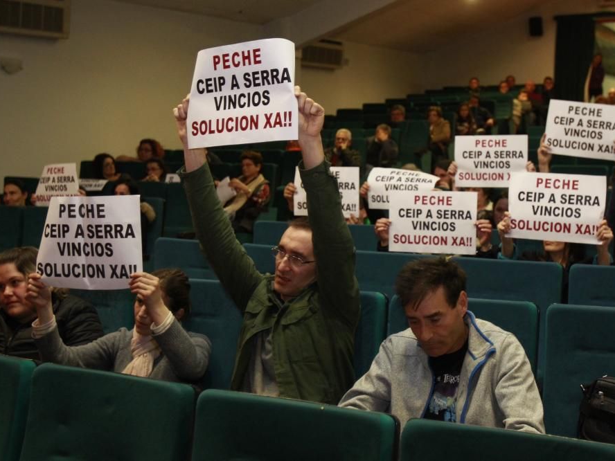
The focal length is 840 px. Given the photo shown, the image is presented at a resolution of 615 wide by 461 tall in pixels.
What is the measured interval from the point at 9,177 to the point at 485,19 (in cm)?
1206

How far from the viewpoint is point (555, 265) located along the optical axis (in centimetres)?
340

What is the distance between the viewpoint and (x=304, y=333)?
8.27ft

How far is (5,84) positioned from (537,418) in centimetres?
953

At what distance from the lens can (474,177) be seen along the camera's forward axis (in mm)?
5350

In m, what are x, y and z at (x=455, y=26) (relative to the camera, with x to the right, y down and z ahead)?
(3.06, -4.23, 17.32)

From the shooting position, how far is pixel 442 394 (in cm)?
218

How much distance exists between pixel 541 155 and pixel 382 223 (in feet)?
4.58

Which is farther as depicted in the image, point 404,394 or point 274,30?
point 274,30

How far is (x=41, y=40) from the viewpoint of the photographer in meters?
10.5

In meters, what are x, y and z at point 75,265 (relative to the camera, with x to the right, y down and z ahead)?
(-0.75, 0.11, 2.69)

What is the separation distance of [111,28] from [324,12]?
3177mm

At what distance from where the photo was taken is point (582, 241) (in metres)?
3.84

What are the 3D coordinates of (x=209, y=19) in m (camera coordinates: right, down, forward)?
(-1.47, -3.17, 12.52)

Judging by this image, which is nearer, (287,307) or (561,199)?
(287,307)

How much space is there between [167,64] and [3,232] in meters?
6.77

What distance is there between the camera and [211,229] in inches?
105

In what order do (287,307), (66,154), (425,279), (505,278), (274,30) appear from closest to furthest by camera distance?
1. (425,279)
2. (287,307)
3. (505,278)
4. (66,154)
5. (274,30)

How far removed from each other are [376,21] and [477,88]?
2430 millimetres

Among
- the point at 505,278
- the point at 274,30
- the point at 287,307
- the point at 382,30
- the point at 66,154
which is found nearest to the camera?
the point at 287,307

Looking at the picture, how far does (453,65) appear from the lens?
61.1 ft

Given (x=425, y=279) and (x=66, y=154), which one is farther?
(x=66, y=154)

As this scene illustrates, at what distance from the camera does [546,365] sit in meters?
2.72
